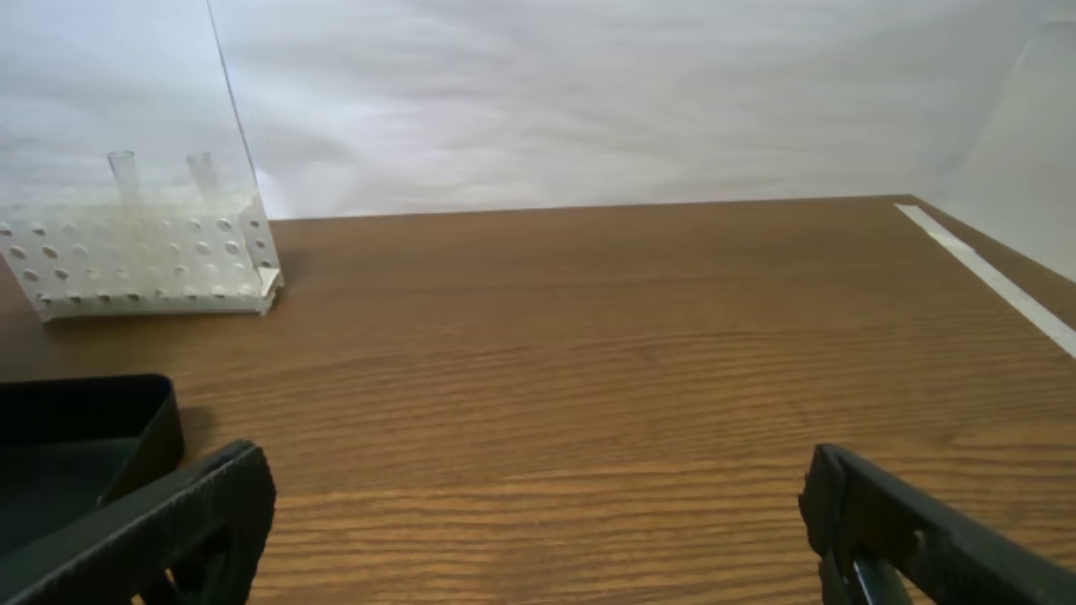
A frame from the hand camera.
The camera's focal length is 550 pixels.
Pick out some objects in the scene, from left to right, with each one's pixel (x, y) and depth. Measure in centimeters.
black plastic bin: [69, 449], 32.2 cm
white test tube rack: [216, 252], 41.5 cm

